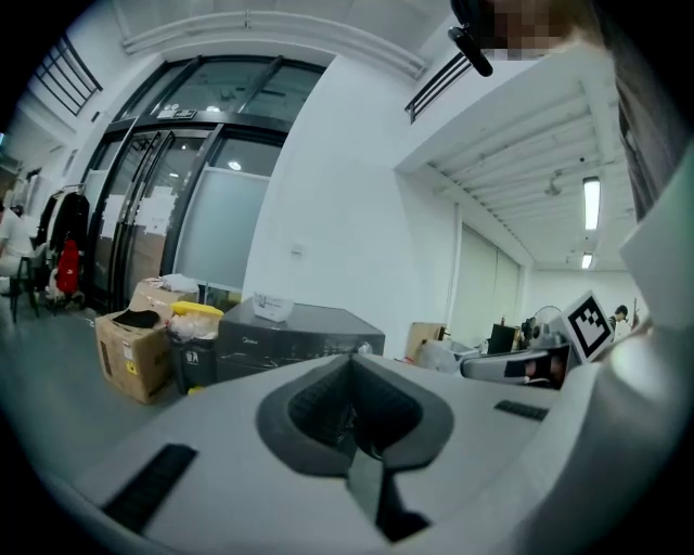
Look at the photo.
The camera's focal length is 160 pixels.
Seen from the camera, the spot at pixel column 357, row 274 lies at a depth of 59 in.
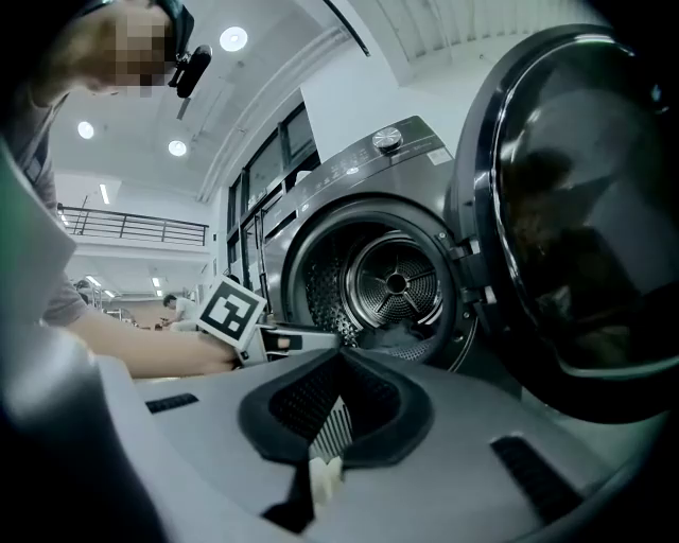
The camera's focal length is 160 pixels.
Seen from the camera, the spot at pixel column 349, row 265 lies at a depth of 33 in.
